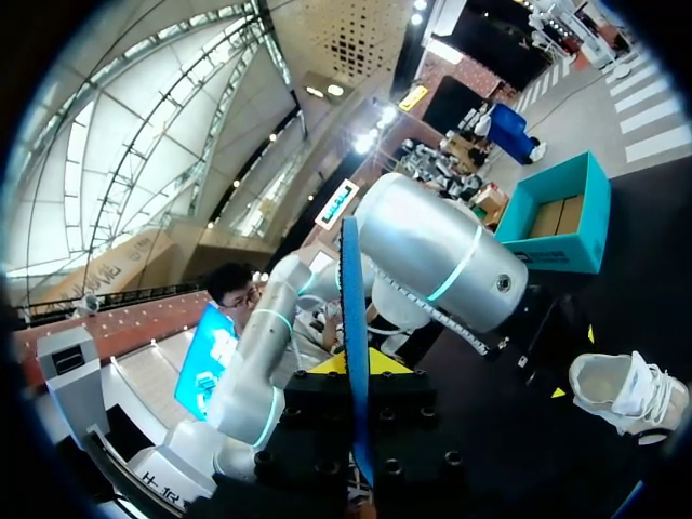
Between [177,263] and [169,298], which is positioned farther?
[177,263]

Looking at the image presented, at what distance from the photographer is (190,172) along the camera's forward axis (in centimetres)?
348.9

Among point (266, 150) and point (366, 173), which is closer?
point (266, 150)

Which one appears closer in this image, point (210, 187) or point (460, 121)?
point (210, 187)

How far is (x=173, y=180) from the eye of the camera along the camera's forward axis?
3158 mm

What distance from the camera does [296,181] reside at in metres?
6.350

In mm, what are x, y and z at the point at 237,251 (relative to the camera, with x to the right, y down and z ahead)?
(-3719, -441, 6122)

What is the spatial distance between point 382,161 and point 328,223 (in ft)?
8.242

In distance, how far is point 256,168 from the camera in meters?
5.215

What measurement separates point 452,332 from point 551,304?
70.0cm

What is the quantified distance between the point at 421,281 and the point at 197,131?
501.2cm

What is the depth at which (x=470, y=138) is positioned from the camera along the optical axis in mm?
4344

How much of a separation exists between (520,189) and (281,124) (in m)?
6.234

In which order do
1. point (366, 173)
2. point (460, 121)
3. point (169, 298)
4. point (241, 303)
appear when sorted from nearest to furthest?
point (241, 303) < point (169, 298) < point (460, 121) < point (366, 173)

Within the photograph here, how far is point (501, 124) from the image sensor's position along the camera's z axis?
6.732 ft

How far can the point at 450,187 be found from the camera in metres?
4.183

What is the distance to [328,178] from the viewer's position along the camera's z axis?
21.778 ft

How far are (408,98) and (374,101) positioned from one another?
997 mm

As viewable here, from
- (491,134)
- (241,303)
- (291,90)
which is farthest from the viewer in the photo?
(291,90)

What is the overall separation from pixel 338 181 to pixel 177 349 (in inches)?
239.76

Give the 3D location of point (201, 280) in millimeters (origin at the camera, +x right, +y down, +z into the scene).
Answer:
(-4142, 377, 4862)

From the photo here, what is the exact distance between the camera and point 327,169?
6514 millimetres

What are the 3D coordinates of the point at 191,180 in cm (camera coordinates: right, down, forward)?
(-362.8, -184.4, 363.0)
